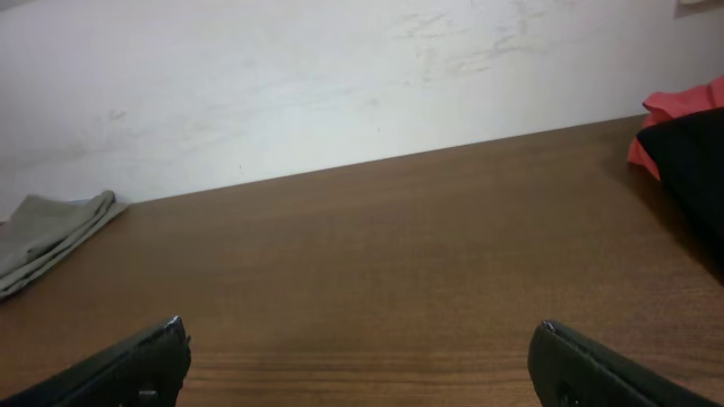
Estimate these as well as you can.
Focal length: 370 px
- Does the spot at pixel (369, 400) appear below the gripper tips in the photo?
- Yes.
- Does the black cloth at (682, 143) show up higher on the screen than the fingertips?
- Yes.
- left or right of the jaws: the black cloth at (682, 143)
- Should be right.
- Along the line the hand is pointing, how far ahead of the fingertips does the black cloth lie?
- About 29.8 cm.
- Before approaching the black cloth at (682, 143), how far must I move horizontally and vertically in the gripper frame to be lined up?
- The gripper should go 33.3 cm to the right and 2.9 cm down.
